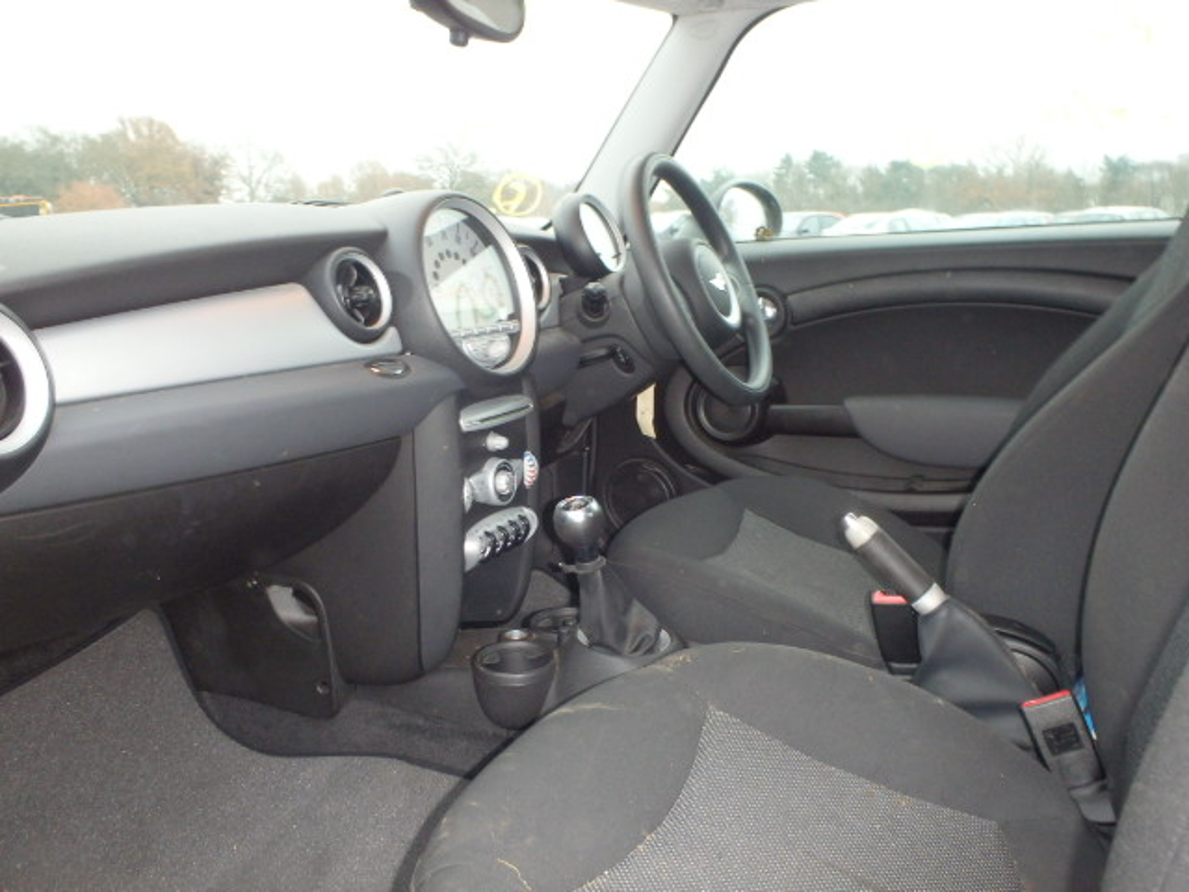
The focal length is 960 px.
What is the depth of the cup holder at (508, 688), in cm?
104.8
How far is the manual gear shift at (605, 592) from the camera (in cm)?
102.0
